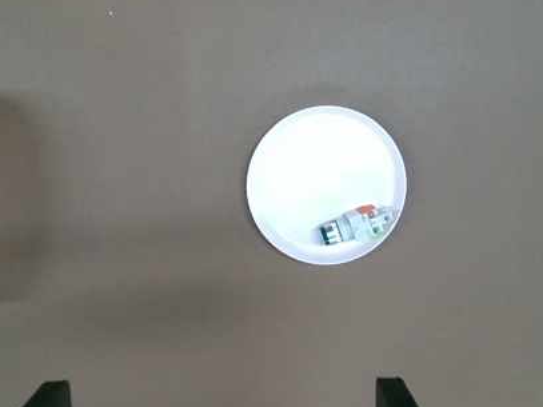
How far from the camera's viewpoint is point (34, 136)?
613 mm

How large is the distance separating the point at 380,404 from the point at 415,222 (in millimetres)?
497

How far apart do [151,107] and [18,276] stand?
0.888 ft

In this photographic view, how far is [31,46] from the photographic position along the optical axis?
1.968 ft

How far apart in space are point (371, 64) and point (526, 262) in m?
0.30

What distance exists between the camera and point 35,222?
0.63m

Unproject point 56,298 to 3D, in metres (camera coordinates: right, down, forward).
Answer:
(-0.269, 0.119, 0.638)

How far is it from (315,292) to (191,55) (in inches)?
12.64

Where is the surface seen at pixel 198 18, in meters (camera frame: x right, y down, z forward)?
(-0.085, -0.216, 0.596)

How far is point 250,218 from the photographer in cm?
62.5

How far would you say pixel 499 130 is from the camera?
611 millimetres

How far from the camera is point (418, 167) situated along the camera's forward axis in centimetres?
61.6

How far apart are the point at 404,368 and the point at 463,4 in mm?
441

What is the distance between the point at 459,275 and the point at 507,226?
0.08m

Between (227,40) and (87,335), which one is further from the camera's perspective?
(87,335)

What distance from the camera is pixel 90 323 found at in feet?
2.10

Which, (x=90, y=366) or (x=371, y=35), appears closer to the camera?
(x=371, y=35)

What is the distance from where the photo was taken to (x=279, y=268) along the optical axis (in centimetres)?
63.2

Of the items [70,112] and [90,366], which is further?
[90,366]

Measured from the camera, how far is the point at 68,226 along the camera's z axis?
0.63 metres

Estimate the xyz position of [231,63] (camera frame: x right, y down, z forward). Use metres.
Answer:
(-0.047, -0.164, 0.602)
